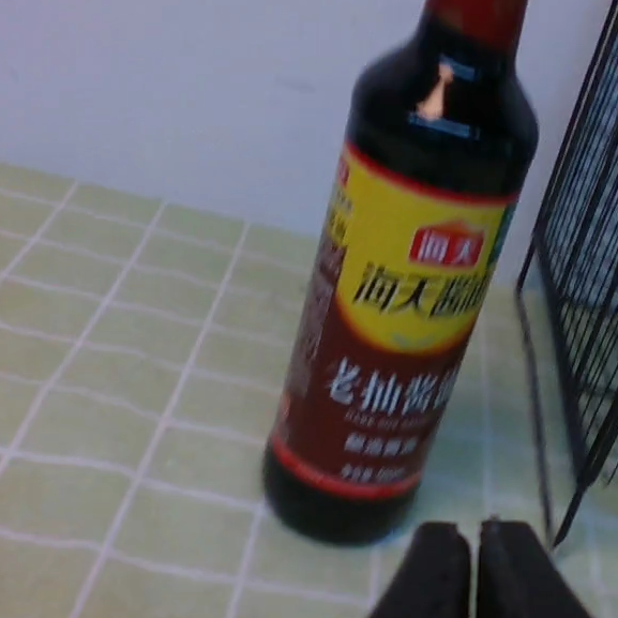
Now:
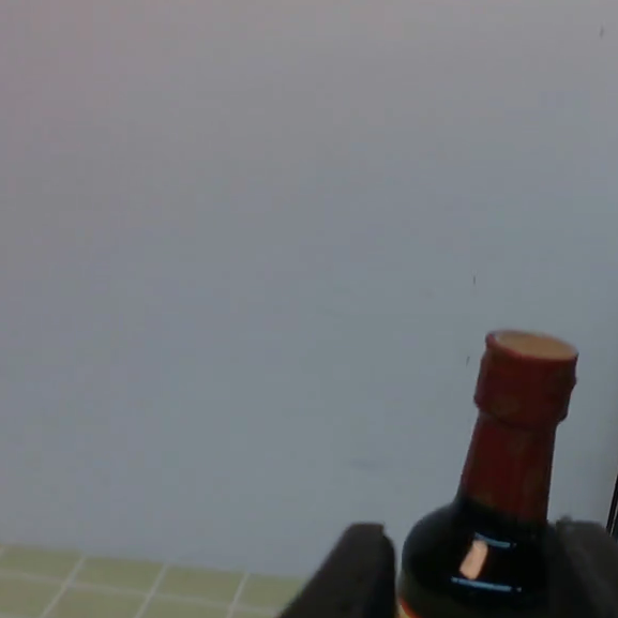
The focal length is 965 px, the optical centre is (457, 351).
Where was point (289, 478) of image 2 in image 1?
[218, 97]
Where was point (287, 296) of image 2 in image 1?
out of view
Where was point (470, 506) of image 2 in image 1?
[437, 27]
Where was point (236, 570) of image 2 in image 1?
[156, 198]
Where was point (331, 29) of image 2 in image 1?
out of view
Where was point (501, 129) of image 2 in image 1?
out of view
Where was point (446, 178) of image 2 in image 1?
out of view
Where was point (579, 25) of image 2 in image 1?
out of view
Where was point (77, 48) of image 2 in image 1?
out of view
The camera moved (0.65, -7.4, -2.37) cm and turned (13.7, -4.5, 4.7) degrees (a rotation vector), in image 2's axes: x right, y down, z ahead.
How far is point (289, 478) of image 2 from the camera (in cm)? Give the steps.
Match in image 1: (218, 97)
Lens distortion: small
With the camera's turn undone = (218, 97) rotated by (-13.7, 4.5, -4.7) degrees = (294, 352)
Parallax in y = 352 - 478 = -126 px
Pixels from centre = 352 - 351 = 1 px
Depth = (focal length × move down - pixels from centre × move ahead) / parallax = (965 × (-7.4) - 1 × (-2.37)) / (-126) = (-7141 - (-2.37)) / (-126) = -7138.63 / (-126) = 56.7 cm
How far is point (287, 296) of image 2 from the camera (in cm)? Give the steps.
Match in image 1: out of view, so can't triangulate
Estimated depth ≈ 53.4 cm
